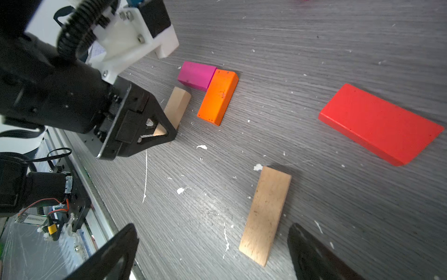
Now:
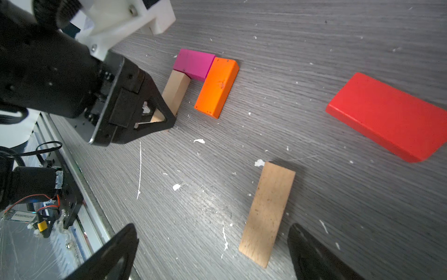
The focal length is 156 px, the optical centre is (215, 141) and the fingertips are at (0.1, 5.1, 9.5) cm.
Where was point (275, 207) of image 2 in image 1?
[272, 209]
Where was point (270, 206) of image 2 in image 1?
[268, 208]
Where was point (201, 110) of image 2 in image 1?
[203, 118]
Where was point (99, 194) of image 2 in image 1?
[107, 198]
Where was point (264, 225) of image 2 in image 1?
[262, 226]
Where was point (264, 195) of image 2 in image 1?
[262, 197]
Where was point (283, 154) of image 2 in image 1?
[280, 158]
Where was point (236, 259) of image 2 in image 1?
[237, 259]
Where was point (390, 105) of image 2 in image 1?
[375, 113]
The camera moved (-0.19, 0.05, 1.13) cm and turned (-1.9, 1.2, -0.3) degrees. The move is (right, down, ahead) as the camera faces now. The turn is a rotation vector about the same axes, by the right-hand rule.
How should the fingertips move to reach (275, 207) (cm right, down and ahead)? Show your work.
Match in image 1: (272, 209)
Lens distortion: small
With the camera's turn undone = (272, 209) rotated by (1.9, -1.2, 0.3) degrees = (267, 203)
Shift in x = 267 − 275 = -8 px, too small to triangulate
Estimated depth ≈ 12.4 cm
Right of the camera ≈ 4.7 cm
Down from the camera ≈ 4.9 cm
Offset = (right, down, depth) − fingertips = (4.7, 4.9, 12.4) − (0.1, 5.1, 9.5) = (4.6, -0.2, 2.9) cm
Is that point where the fingertips would close? no
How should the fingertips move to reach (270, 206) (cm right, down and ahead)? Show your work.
Match in image 1: (268, 208)
Lens distortion: small
With the camera's turn undone = (268, 208) rotated by (1.9, -1.2, 0.3) degrees = (263, 202)
Shift in x = 263 − 270 = -7 px, too small to triangulate
Estimated depth ≈ 12.5 cm
Right of the camera ≈ 4.4 cm
Down from the camera ≈ 4.9 cm
Offset = (right, down, depth) − fingertips = (4.4, 4.9, 12.5) − (0.1, 5.1, 9.5) = (4.3, -0.2, 3.0) cm
Is that point where the fingertips would close? no
